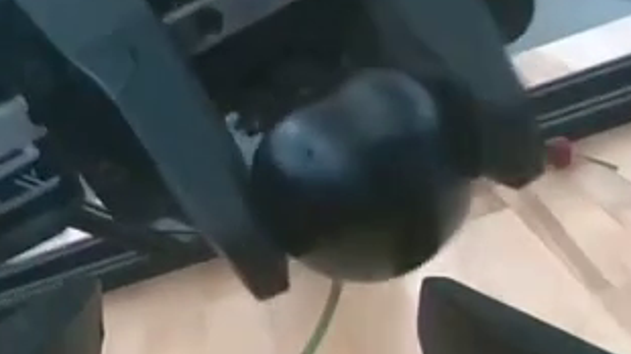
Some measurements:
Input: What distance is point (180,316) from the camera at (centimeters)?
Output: Somewhere near 50.2 centimeters.
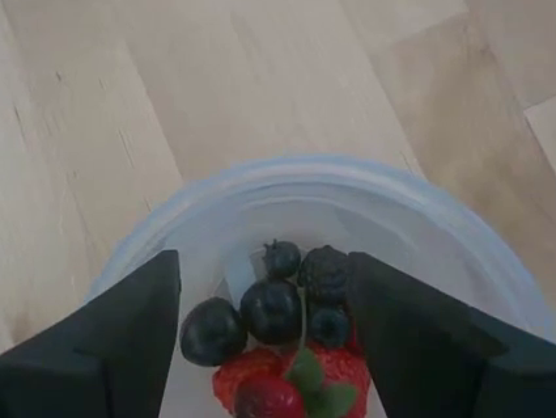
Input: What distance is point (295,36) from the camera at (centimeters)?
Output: Somewhere near 18.6 centimeters.
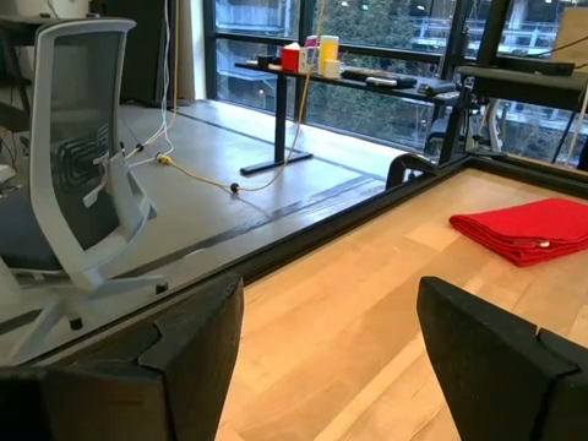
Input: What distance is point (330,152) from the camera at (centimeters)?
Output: Somewhere near 356.9 centimeters.
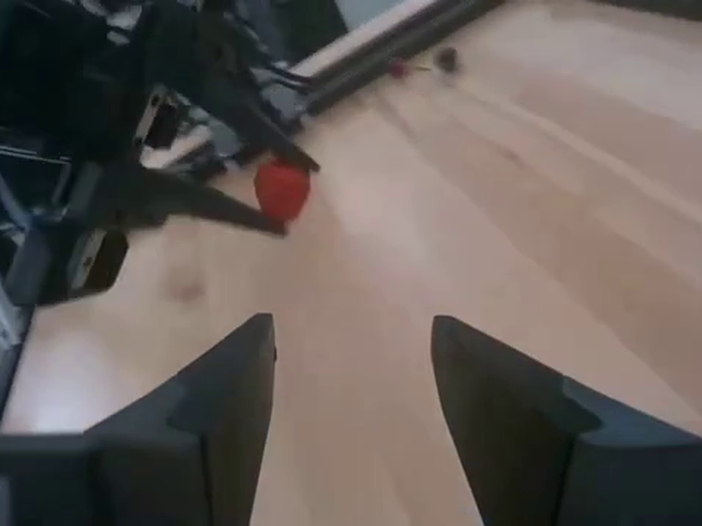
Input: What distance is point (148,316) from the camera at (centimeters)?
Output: Somewhere near 45.7 centimeters.
